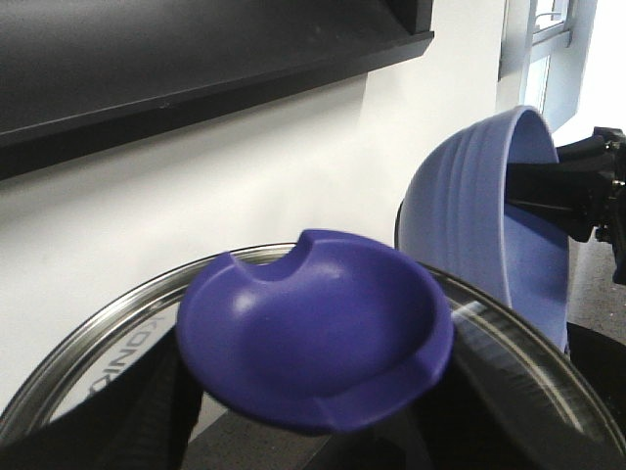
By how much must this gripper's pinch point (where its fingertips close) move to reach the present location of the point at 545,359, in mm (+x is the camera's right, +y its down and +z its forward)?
(78, 15, 46)

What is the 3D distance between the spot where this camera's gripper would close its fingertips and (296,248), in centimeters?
2.6

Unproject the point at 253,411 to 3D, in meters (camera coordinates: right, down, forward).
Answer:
(-0.011, 0.035, 0.087)

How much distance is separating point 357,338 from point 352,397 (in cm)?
2.0

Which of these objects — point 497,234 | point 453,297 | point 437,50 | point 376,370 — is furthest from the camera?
point 437,50

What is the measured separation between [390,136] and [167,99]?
1.227 ft

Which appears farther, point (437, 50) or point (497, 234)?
point (437, 50)

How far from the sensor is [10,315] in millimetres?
296

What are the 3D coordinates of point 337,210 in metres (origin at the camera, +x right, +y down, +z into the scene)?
(0.028, -0.006, 0.549)

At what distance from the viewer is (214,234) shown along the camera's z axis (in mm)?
412

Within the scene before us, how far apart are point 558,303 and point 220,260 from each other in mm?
268

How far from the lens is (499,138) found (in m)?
0.247

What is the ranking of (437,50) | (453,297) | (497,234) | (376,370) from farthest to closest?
1. (437,50)
2. (497,234)
3. (453,297)
4. (376,370)

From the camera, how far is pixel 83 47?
25.2 cm

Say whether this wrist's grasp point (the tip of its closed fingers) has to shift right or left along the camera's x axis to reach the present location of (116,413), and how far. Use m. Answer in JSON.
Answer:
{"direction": "left", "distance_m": 0.033}

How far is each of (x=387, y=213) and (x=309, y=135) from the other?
0.670 feet

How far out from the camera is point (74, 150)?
0.245m

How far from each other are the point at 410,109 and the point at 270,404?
577 millimetres

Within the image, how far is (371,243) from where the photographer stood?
12.0 centimetres

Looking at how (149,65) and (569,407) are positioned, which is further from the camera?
(149,65)

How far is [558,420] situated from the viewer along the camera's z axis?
0.251 feet

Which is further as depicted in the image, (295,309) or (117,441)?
(295,309)

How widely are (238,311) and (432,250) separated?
0.526 ft

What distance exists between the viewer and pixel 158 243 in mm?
370

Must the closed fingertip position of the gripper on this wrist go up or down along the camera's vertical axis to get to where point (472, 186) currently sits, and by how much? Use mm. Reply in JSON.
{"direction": "up", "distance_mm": 47}

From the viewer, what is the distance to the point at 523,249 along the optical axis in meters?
0.342

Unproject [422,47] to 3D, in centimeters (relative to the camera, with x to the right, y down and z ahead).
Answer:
(10.7, -16.6, 47.9)
